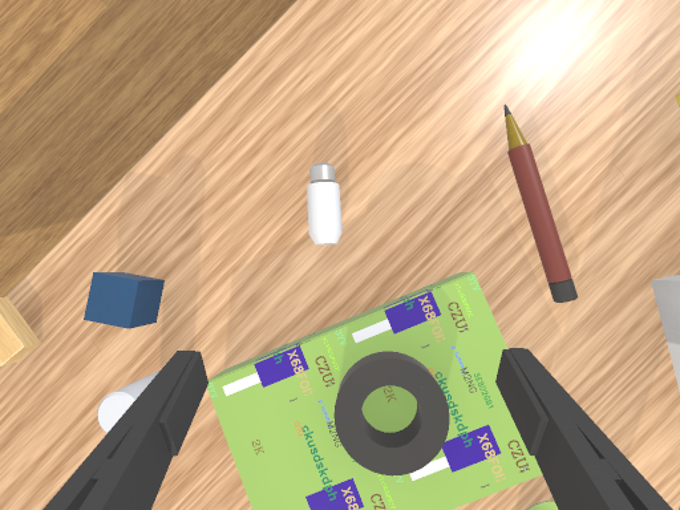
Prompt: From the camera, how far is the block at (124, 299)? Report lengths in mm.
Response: ~229mm.

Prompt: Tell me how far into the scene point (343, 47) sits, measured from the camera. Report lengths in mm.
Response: ~260mm.

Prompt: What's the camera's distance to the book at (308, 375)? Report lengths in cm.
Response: ~21.8cm.

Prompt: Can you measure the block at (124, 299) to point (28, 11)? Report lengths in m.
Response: ~0.381m.

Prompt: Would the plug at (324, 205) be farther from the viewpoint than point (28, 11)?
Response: No.

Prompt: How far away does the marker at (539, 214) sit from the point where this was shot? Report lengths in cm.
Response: ~23.2cm.

